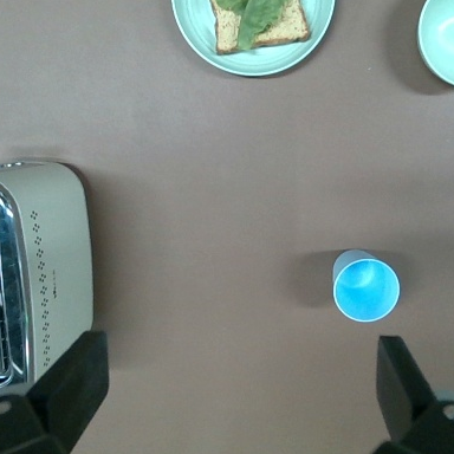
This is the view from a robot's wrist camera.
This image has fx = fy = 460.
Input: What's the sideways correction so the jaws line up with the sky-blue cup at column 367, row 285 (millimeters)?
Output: 132 millimeters to the right.
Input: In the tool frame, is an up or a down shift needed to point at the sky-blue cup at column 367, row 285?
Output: Move down.
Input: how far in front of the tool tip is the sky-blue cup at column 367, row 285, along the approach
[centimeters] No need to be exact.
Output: That'd be 42 centimeters.
